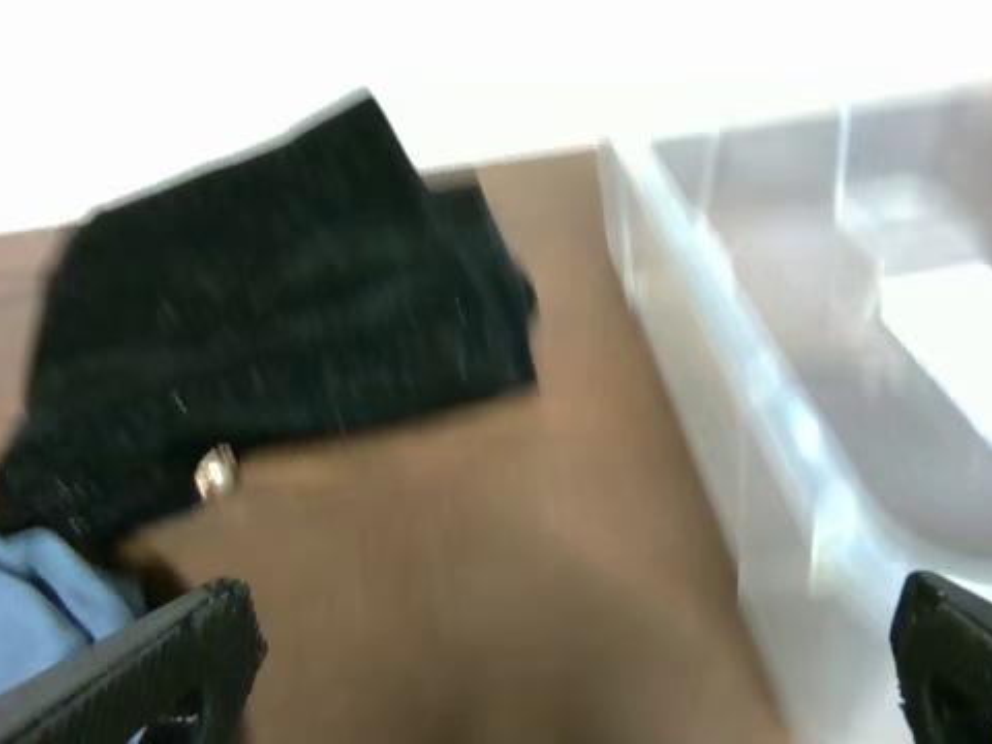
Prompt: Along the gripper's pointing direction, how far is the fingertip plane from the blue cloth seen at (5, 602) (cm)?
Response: 8.1 cm

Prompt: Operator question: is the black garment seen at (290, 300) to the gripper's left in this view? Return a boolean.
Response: true

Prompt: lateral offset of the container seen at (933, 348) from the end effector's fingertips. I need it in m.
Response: right: 0.205 m

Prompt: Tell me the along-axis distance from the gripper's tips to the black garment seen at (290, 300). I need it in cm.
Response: 26.0 cm

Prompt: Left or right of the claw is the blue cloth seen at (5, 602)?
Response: left

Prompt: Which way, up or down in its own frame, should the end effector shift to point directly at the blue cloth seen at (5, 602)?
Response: down

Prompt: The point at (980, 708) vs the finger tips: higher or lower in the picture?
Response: lower

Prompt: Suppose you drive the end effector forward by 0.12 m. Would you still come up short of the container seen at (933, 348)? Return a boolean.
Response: true

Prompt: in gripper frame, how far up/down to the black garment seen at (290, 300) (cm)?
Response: down: 4.8 cm

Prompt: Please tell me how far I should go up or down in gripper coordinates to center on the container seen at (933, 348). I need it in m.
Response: down: 0.076 m

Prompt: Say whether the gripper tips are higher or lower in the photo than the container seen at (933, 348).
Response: lower

